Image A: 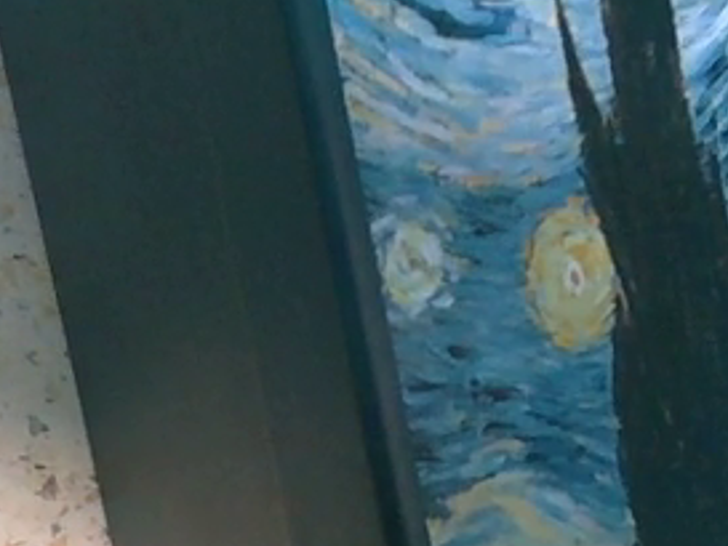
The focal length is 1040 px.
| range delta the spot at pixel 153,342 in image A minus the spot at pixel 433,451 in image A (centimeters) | 3.2 |
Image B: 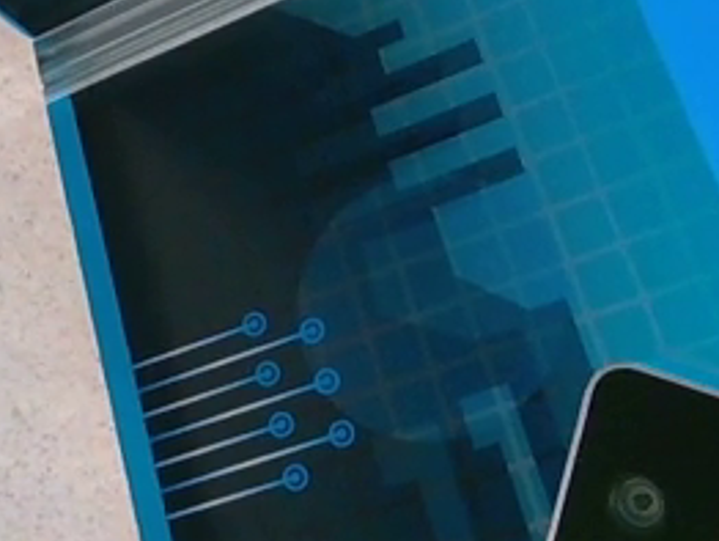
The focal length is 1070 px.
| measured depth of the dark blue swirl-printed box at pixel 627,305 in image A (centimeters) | 8.8 |
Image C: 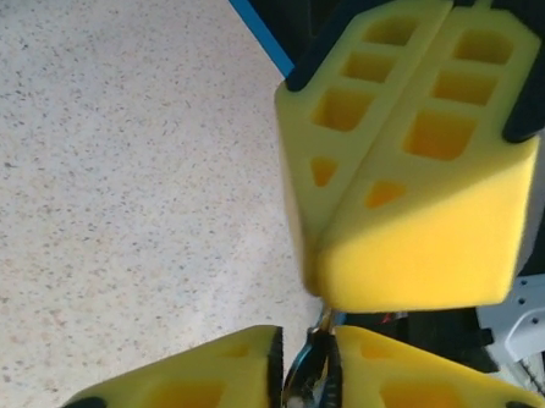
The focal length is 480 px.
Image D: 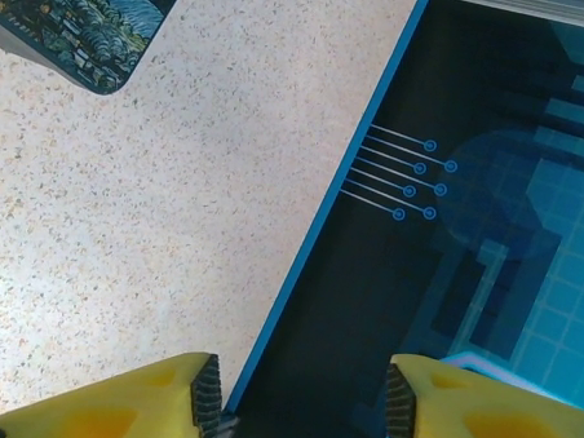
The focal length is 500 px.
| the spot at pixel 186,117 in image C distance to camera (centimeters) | 45.7 |
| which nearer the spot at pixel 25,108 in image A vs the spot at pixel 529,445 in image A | spot at pixel 529,445 in image A |
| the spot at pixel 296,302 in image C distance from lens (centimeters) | 47.2 |
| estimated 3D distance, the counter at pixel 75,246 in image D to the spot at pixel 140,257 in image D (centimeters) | 7.1 |
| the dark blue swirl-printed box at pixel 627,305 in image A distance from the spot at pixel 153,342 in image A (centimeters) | 4.8 |
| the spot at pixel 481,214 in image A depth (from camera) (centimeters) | 8.0 |
